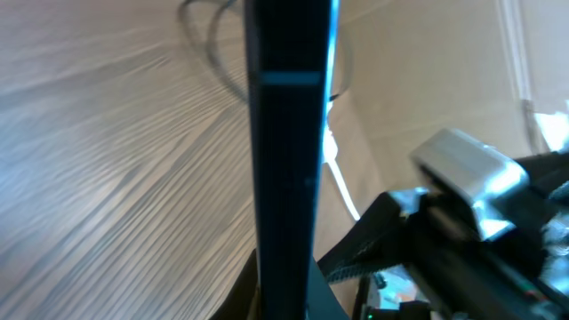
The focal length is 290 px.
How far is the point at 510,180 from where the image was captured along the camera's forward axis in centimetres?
11.4

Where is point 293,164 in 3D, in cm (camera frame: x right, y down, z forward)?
(0.1, 0.1, 4.5)

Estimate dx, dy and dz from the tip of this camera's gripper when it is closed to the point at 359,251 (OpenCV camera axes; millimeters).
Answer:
(51, 27, 98)

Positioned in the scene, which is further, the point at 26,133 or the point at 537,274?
the point at 26,133

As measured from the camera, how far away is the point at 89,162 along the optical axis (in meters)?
0.242

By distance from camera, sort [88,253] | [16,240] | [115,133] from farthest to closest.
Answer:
[115,133]
[88,253]
[16,240]

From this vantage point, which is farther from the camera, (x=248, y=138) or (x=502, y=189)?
(x=248, y=138)

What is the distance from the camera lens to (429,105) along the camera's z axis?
0.868 meters

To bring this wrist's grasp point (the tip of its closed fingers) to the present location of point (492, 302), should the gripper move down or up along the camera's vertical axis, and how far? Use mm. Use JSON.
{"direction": "down", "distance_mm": 35}

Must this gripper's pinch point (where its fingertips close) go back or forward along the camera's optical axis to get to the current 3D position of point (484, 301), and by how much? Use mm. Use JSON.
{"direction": "forward", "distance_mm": 48}

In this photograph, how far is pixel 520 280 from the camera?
142 mm

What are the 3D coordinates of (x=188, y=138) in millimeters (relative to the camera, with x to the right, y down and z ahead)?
(-114, -26, 337)

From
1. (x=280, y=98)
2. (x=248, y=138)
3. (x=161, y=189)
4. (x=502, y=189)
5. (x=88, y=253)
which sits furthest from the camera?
(x=248, y=138)

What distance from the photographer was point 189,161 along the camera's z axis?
33.2 centimetres

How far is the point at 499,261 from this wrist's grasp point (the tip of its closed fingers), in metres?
0.129

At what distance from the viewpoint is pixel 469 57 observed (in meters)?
0.777

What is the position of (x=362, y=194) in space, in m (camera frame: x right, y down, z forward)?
(0.215, 0.094, 0.811)

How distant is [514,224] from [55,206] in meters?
0.285

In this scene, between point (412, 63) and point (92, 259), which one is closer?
point (92, 259)

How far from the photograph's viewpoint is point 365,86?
2.953 ft

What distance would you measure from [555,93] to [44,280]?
1.070m

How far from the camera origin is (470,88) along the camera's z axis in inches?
31.94

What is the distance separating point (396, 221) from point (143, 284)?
0.223 metres

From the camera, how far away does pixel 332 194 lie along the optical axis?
2.101ft

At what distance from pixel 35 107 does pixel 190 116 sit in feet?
0.497

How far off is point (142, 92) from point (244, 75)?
19.2cm

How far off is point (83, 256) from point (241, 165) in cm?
21.8
